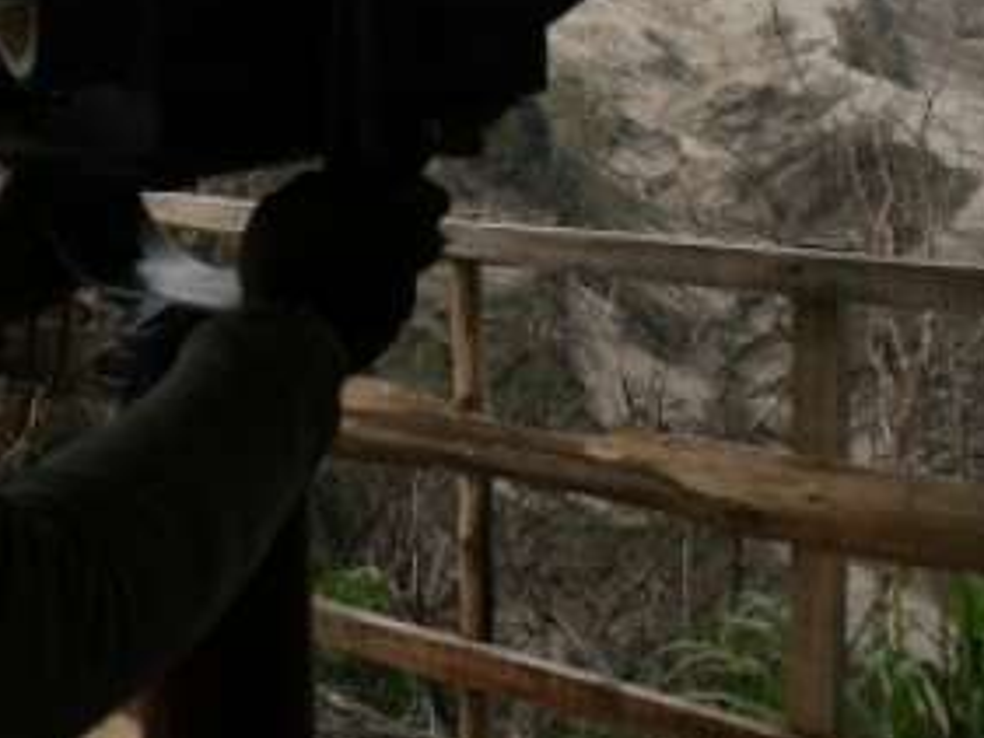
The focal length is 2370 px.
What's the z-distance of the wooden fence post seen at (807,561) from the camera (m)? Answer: 4.133 m.
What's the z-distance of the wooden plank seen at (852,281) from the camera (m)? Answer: 3.936 m.
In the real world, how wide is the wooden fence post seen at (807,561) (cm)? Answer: 9.5 cm.
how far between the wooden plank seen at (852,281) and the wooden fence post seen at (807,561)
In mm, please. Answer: 540 mm.
